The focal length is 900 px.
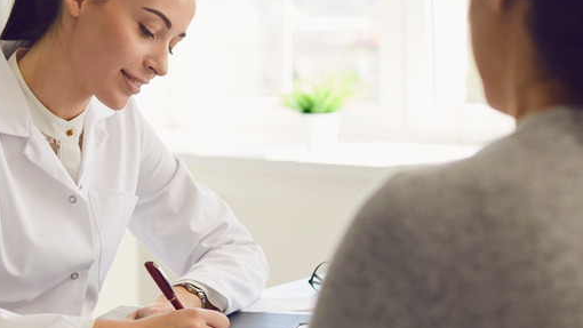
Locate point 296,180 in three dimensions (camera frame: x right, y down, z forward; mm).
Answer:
(15, 46, 2604)

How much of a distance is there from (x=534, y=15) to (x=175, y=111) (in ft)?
8.68

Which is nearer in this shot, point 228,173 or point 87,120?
point 87,120

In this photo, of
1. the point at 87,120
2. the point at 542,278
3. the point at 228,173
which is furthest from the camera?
the point at 228,173

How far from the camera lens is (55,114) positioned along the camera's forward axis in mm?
1625

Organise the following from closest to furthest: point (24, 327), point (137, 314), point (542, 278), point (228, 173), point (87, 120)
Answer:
point (542, 278) → point (24, 327) → point (137, 314) → point (87, 120) → point (228, 173)

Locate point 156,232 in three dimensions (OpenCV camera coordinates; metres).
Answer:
(-0.28, 0.14, 1.83)

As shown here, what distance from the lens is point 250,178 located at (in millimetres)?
2697

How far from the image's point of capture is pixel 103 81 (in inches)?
61.9

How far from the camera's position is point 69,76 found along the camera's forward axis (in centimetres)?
161

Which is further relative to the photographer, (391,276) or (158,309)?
(158,309)

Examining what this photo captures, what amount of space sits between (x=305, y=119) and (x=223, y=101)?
1.58 feet

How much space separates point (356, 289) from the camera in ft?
1.89

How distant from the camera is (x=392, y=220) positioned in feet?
1.85

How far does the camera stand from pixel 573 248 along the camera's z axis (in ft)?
1.77

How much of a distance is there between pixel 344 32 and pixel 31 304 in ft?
5.24

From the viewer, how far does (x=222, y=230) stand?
5.91ft

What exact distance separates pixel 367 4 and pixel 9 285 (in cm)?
165

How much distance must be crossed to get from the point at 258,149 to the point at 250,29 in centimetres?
46

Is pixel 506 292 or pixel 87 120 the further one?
pixel 87 120

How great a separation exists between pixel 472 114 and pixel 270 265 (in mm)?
750

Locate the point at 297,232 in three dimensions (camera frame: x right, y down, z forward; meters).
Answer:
(0.02, 0.20, 2.62)

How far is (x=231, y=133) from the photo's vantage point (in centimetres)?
308
